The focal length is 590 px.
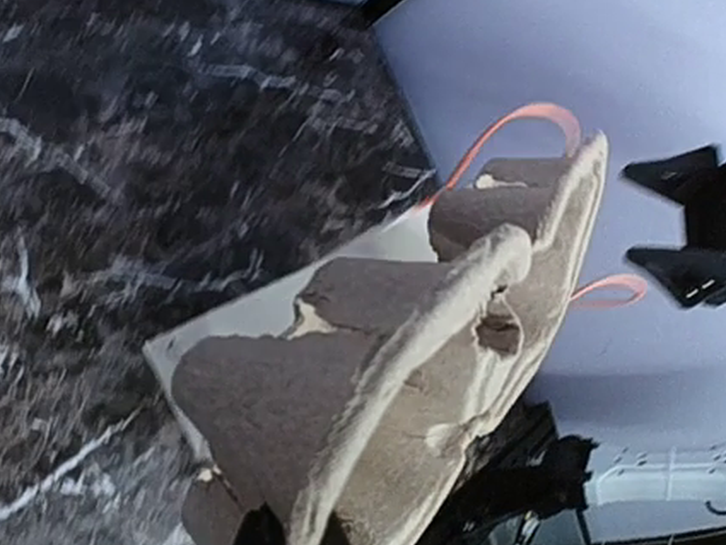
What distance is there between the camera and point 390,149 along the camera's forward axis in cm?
81.8

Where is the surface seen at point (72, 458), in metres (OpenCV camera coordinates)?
(-0.217, 0.148, 0.397)

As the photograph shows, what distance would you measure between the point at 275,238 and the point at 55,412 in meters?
0.30

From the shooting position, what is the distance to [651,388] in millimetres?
811

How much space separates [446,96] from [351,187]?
31.0cm

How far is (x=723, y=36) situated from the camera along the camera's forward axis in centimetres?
64.6

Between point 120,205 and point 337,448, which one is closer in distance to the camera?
point 337,448

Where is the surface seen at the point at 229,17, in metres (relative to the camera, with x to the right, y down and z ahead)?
(-0.161, -0.316, 0.668)

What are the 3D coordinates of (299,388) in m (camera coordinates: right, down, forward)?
(-0.011, 0.020, 0.101)

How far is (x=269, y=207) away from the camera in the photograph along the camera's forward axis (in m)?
0.62

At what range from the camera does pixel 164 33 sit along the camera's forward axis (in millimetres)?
586

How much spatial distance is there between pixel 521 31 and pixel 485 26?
0.205ft

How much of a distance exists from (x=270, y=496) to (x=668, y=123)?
80.8cm

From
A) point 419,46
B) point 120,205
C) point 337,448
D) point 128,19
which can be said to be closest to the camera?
point 337,448

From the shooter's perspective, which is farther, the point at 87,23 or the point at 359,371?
the point at 87,23

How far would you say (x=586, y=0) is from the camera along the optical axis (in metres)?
0.75

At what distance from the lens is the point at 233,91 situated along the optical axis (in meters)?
0.63

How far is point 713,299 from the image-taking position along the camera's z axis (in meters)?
0.39

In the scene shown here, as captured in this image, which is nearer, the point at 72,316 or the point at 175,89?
the point at 72,316

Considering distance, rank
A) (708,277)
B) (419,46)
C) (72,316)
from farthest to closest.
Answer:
(419,46) > (72,316) > (708,277)

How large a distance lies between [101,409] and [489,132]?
69.7 cm

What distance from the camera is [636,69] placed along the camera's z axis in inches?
28.85

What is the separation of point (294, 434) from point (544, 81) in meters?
0.84
